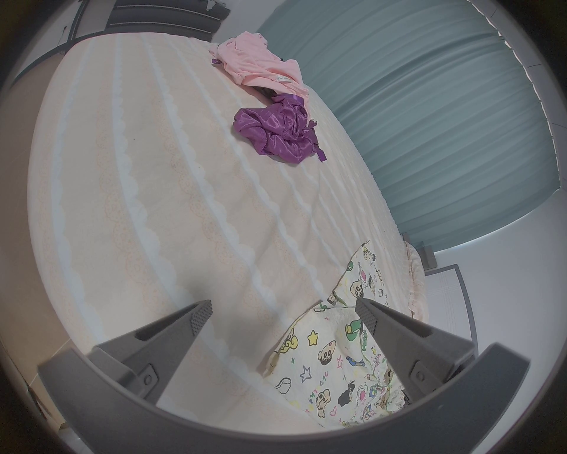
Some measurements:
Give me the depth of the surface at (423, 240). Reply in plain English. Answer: Looks like 135.8 centimetres.
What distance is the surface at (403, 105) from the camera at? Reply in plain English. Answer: Looks like 86.8 centimetres.
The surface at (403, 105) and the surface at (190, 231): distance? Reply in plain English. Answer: 168.9 centimetres or so.
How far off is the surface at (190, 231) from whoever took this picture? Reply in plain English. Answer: I'd estimate 13.5 centimetres.
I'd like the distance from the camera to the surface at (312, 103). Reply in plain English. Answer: It's roughly 69.0 centimetres from the lens.
